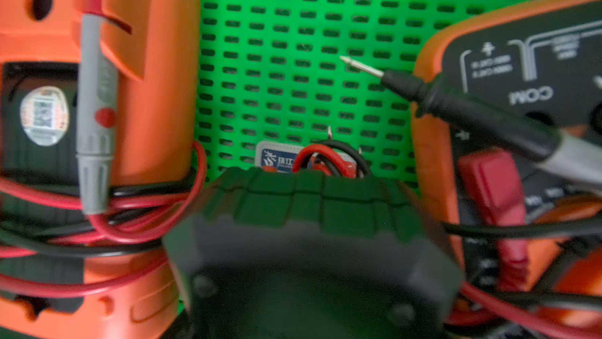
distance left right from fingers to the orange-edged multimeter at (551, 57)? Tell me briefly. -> About 7.0 cm right.
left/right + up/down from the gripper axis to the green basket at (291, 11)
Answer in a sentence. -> It's 0.9 cm left and 9.7 cm up.
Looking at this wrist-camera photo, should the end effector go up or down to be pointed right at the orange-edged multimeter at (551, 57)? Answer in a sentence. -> The gripper should go up.
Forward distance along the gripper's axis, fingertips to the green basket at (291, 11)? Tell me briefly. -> Still 5.9 cm.
